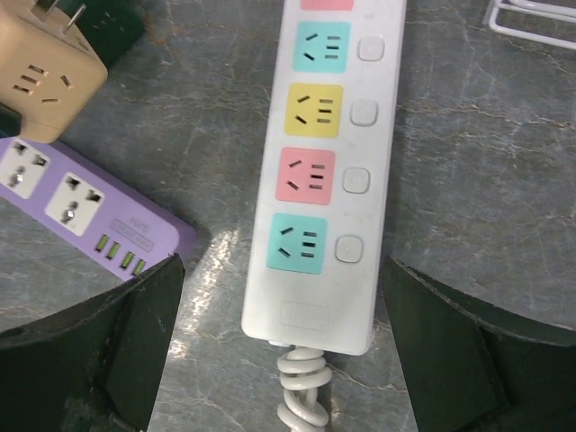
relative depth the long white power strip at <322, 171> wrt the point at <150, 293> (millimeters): 99
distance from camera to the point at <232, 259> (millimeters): 251
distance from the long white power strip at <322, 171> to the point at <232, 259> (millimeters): 91
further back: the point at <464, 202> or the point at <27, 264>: point at <27, 264>
